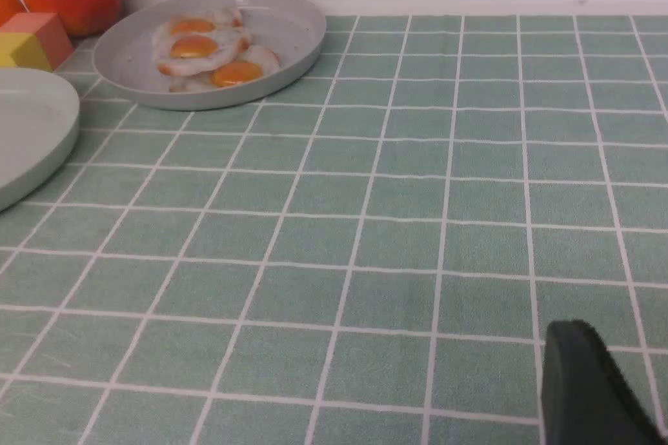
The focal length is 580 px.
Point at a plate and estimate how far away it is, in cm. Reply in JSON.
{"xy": [285, 21], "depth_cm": 54.0}
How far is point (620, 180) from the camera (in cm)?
36.2
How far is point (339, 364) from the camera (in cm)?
27.4
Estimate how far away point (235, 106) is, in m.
0.446
